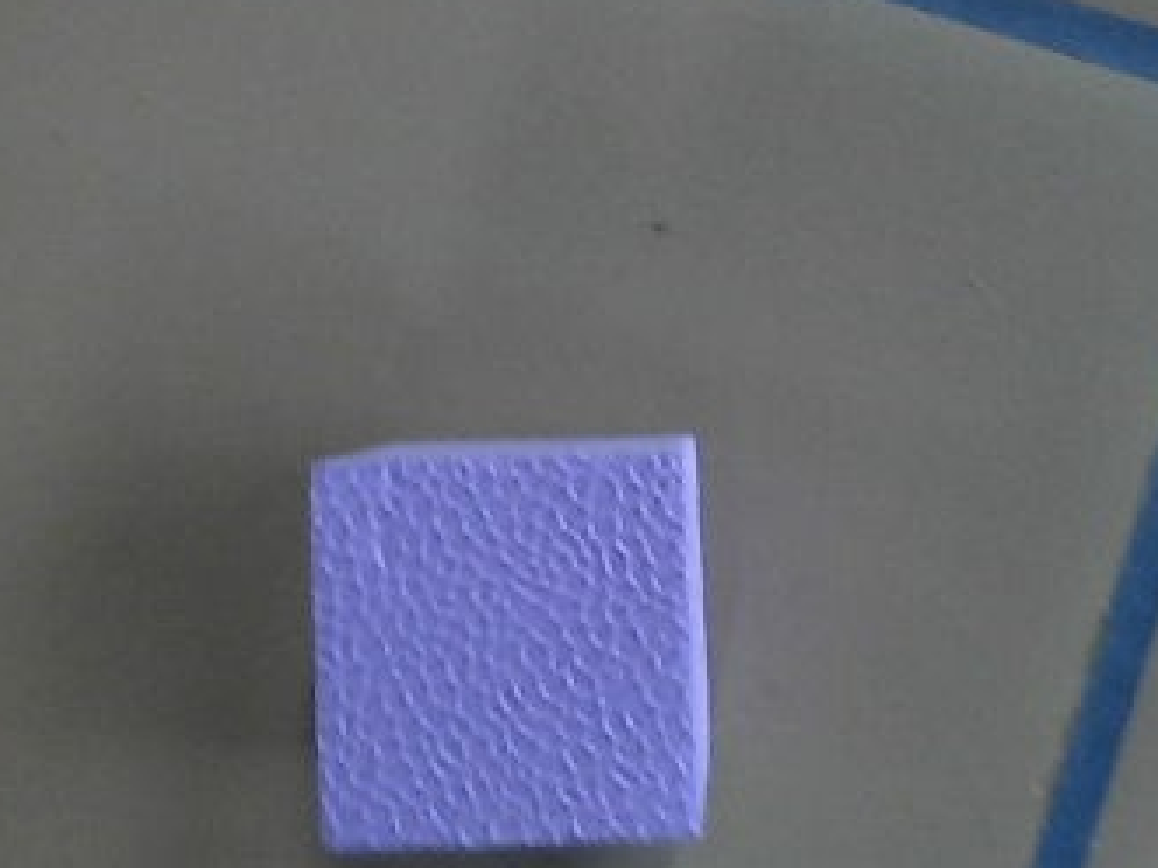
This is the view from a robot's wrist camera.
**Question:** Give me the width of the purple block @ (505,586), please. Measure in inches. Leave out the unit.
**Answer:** 2.4

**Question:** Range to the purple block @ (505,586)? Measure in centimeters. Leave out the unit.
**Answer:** 25.5

